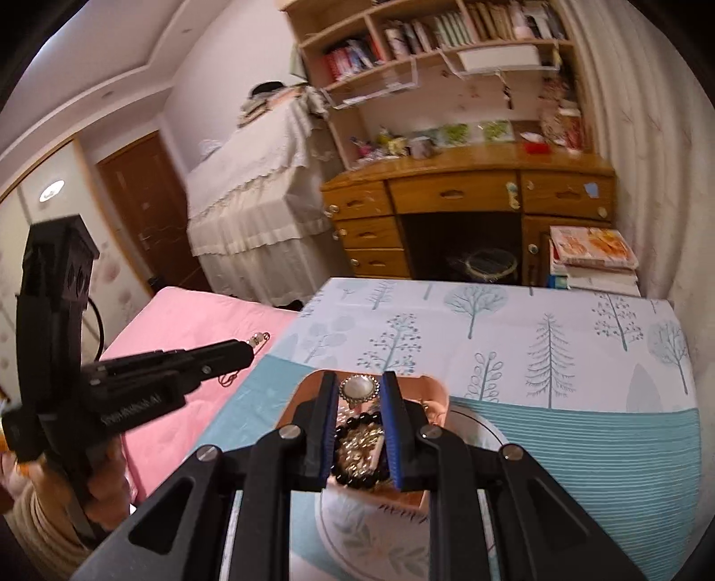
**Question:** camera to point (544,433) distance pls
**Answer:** 20.6 cm

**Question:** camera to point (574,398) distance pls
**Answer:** 21.5 cm

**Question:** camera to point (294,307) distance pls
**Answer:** 176.3 cm

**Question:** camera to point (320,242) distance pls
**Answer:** 134.9 cm

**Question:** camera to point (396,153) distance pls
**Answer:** 121.1 cm

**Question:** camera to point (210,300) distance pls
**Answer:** 107.4 cm

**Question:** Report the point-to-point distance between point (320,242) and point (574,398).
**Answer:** 128.5 cm

